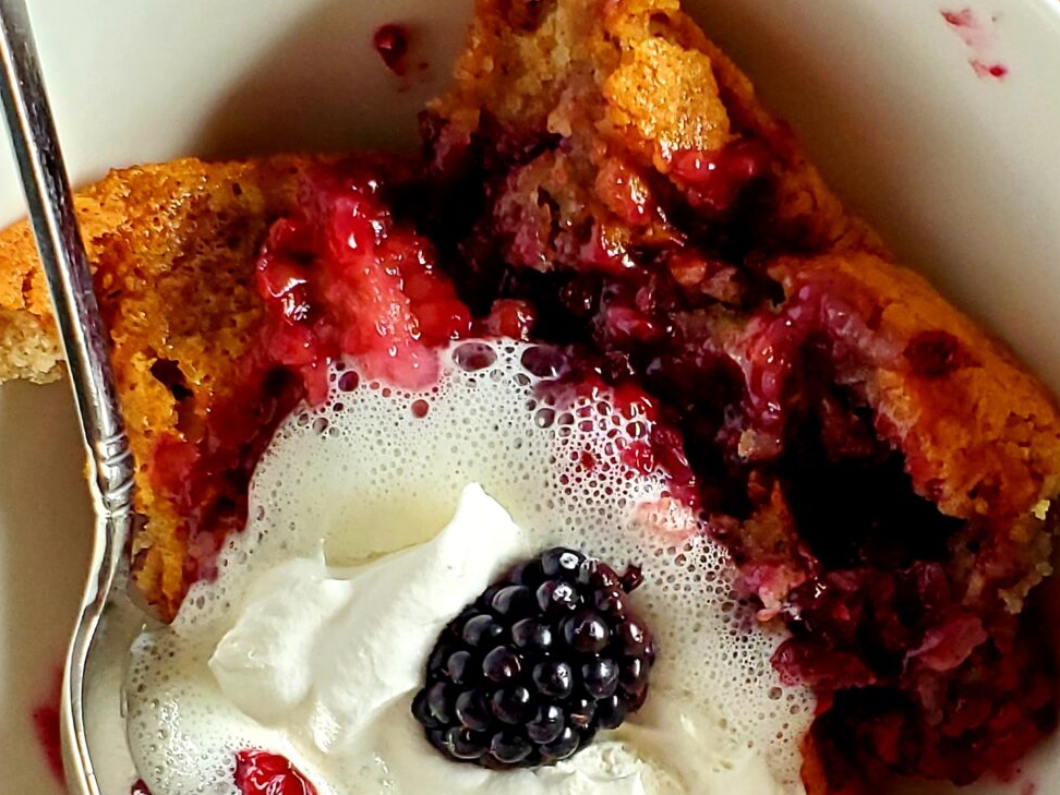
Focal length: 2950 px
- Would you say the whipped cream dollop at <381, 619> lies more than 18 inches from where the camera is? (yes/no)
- No
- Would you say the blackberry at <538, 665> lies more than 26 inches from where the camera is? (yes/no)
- No
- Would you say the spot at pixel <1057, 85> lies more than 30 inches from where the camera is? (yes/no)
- No
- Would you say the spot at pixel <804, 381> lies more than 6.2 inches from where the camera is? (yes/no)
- Yes
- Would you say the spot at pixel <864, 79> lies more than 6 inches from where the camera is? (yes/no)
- Yes
